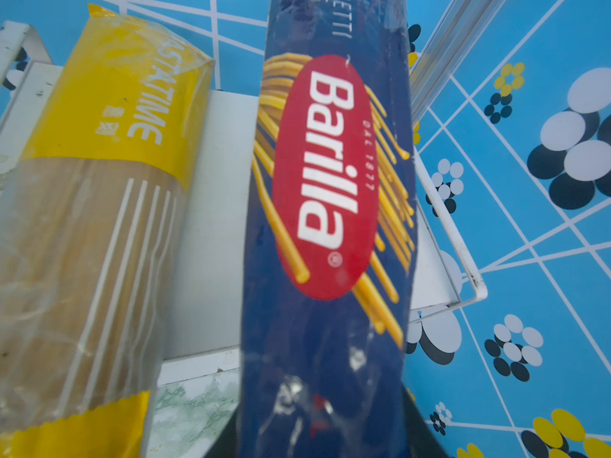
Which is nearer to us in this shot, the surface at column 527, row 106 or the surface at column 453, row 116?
Going with the surface at column 527, row 106.

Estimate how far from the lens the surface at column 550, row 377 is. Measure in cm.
Somewhere near 27.4 centimetres.

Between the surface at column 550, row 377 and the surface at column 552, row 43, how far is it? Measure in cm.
Roughly 33.5 centimetres.

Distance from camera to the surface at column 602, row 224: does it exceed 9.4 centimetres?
Yes

